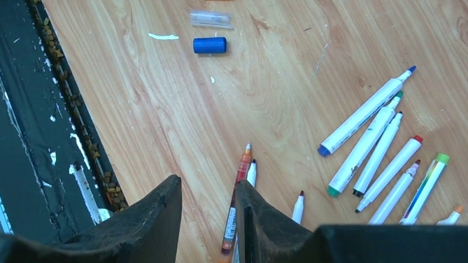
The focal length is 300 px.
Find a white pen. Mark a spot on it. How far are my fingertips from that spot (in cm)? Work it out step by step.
Where the fingertips would meet: at (207, 185), depth ≈ 14.9 cm
White pen: at (380, 150), depth ≈ 26.5 cm
Forward = object depth - fingertip depth = 26.5 - 14.9 = 11.6 cm
Right of the fingertips ≈ 14.8 cm
Down from the fingertips ≈ -1.6 cm
Distance = √(forward² + right² + down²) = √(11.6² + 14.8² + (-1.6)²) = 18.9 cm
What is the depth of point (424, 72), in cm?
26.7
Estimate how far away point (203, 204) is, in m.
0.30
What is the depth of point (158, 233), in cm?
9.5
